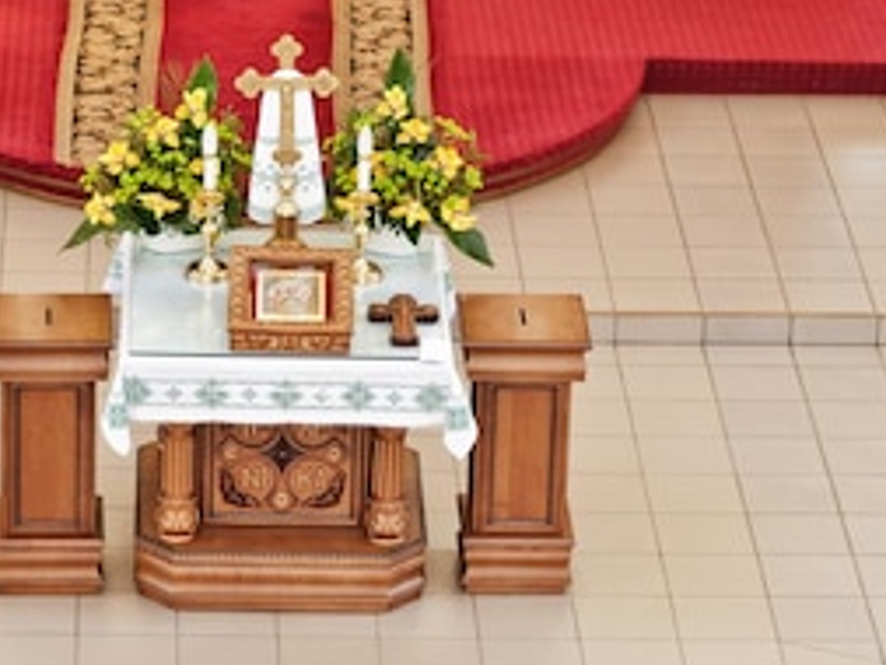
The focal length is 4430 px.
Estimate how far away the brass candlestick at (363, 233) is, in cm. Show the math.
Edges: (359, 190), (370, 284)
True size: about 26.6 cm
Size in the image = sqrt((370 - 359)^2 + (284 - 190)^2) = 95 px
Distance from the camera = focal length * true size / size in the image = 4430 * 26.6 / 95 = 1240.4 cm
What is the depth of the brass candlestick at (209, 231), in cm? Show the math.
Edges: (219, 190), (204, 285)
True size: about 27.0 cm
Size in the image = sqrt((219 - 204)^2 + (285 - 190)^2) = 96 px
Distance from the camera = focal length * true size / size in the image = 4430 * 27.0 / 96 = 1245.9 cm
